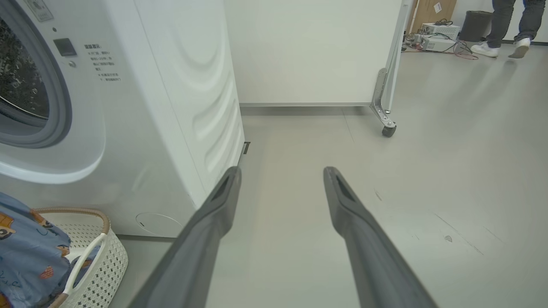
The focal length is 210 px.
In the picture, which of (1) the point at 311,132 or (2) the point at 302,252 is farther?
(1) the point at 311,132

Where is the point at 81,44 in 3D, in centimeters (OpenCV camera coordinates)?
(-23.9, -16.2, 25.6)

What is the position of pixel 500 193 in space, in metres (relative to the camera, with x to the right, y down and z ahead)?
(0.697, 0.066, 0.607)

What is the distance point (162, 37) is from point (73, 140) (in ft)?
0.785

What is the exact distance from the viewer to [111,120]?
321 millimetres

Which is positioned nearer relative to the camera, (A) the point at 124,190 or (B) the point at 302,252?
(A) the point at 124,190

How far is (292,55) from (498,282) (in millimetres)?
960

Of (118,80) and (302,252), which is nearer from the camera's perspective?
(118,80)

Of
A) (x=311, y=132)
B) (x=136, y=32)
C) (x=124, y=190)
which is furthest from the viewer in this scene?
(x=311, y=132)

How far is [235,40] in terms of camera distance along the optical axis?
34.23 inches

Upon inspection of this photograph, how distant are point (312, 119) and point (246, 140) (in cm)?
37.2

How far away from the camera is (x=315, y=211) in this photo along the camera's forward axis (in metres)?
0.626

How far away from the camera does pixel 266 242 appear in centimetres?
56.3

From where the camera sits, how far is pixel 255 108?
1260mm

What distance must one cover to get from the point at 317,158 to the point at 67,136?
2.325 feet

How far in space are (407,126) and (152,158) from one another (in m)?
1.046

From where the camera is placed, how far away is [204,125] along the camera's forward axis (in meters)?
0.475

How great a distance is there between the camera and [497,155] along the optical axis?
0.750 meters

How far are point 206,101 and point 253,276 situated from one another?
1.401ft

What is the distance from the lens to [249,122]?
3.728 ft

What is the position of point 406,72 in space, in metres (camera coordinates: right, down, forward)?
(1.065, -0.794, 1.634)

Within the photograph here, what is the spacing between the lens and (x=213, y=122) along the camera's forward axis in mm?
537

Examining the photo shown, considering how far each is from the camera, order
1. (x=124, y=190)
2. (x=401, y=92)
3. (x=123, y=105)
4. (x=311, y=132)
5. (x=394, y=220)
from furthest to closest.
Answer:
(x=401, y=92) > (x=311, y=132) > (x=394, y=220) > (x=124, y=190) > (x=123, y=105)
